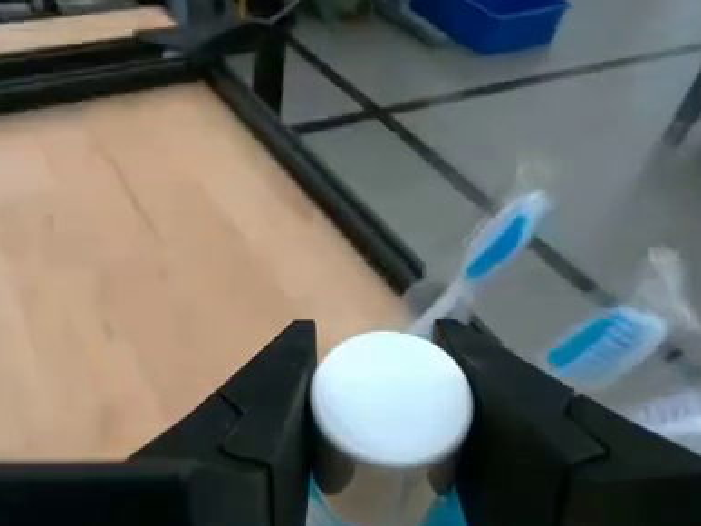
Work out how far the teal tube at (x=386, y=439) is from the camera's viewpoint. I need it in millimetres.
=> About 77 millimetres from the camera.
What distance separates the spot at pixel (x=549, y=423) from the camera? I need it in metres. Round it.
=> About 0.07 metres from the camera.
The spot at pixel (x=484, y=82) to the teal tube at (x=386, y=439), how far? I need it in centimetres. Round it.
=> Best guess: 266 centimetres.
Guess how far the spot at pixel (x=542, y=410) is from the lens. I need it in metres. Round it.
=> Around 0.07 metres.
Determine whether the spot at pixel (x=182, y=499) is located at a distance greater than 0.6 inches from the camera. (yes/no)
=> Yes
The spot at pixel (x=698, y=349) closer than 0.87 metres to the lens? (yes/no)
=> No
